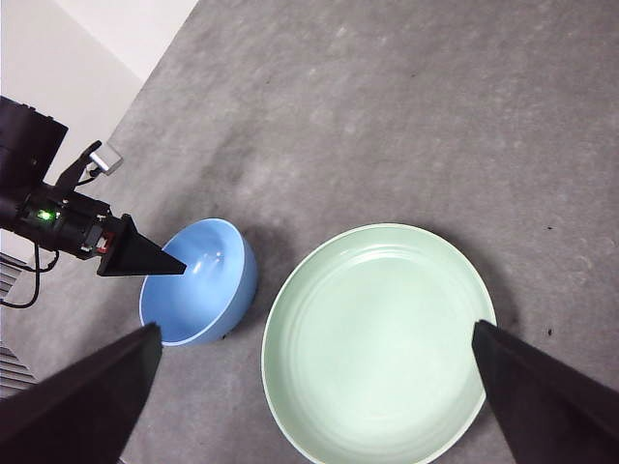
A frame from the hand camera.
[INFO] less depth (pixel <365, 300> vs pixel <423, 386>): Pixel <423, 386>.
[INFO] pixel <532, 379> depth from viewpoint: 93mm.
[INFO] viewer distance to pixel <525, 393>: 96mm.
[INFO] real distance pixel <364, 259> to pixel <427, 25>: 306mm.
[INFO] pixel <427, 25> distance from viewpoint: 518mm.
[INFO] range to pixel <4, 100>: 358mm.
